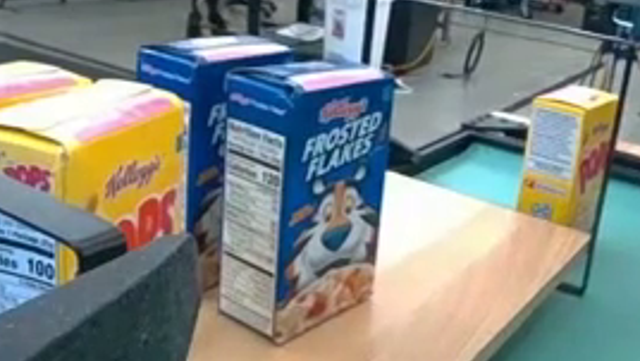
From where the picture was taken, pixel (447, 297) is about 0.43 meters away.
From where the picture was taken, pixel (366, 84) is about 0.36 meters away.
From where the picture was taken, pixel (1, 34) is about 3.70 meters away.
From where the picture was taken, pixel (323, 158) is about 0.35 meters away.
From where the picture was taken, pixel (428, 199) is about 0.56 meters away.
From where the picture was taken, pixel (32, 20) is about 4.07 meters away.
